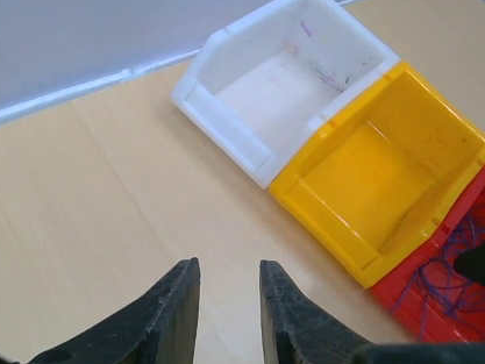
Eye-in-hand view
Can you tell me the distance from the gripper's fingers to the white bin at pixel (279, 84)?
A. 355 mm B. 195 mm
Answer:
A
